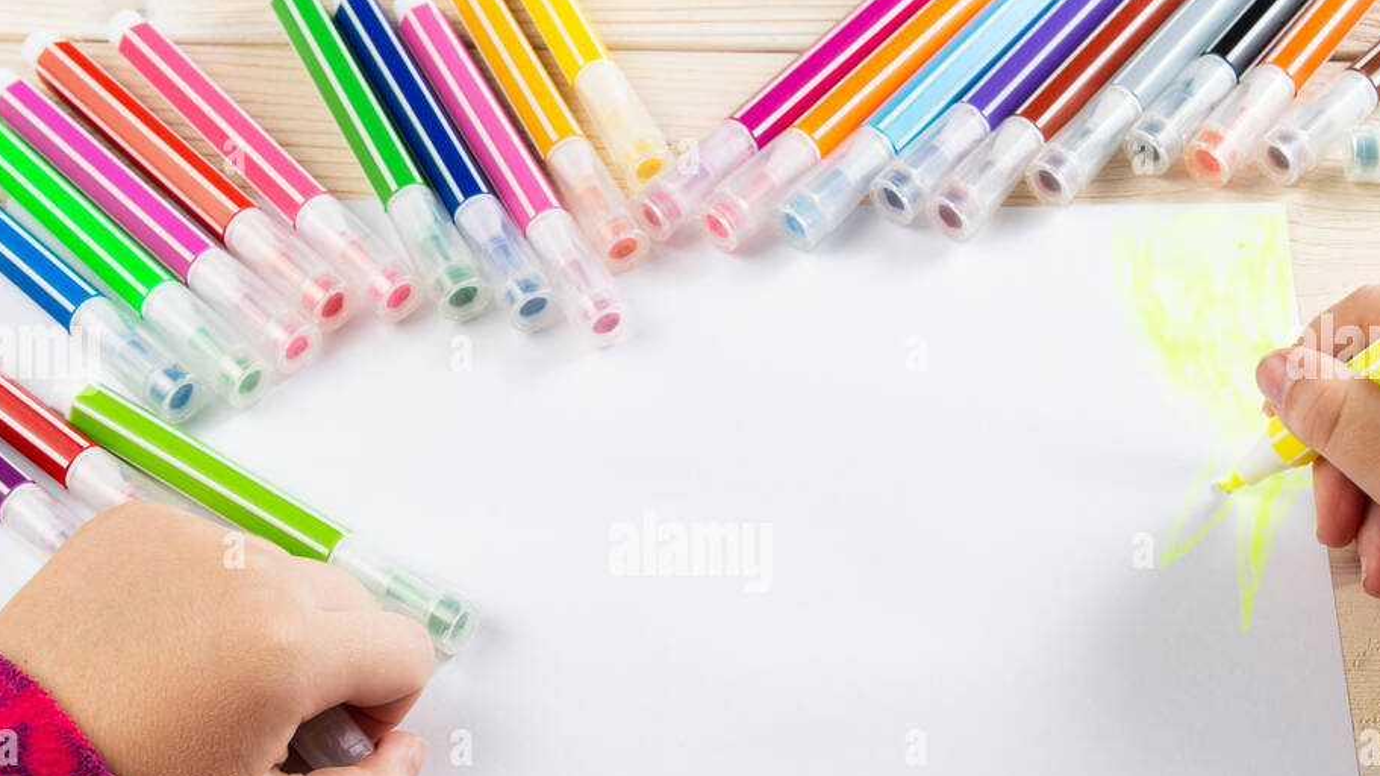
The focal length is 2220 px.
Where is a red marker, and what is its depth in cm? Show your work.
Location: (191, 181)
Edge pixels: (29, 35), (349, 316)
Apparent size = sqrt((349 - 29)**2 + (316 - 35)**2) = 426 px
True size ~ 10.1 cm
Depth = focal length * true size / apparent size = 2220 * 10.1 / 426 = 52.6 cm
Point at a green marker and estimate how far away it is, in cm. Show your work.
Location: (250, 503)
Edge pixels: (26, 378), (474, 631)
Apparent size = sqrt((474 - 26)**2 + (631 - 378)**2) = 515 px
True size ~ 11.4 cm
Depth = focal length * true size / apparent size = 2220 * 11.4 / 515 = 49.1 cm
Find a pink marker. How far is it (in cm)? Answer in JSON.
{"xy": [511, 167], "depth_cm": 52.6}
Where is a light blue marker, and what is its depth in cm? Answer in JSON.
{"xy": [38, 273], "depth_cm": 51.6}
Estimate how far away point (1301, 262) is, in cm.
52.8
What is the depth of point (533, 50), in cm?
55.1
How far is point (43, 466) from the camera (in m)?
0.50
